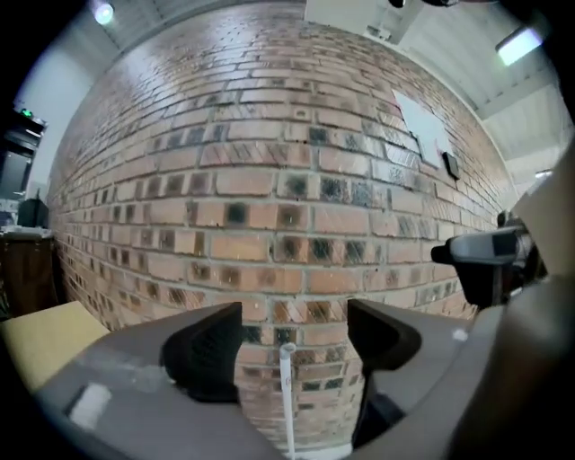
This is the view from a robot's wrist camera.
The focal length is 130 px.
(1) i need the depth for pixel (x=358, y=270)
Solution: About 24.8 centimeters
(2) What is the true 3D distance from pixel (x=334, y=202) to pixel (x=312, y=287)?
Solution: About 16.5 centimeters
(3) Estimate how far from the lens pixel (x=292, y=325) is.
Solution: About 23.7 centimeters
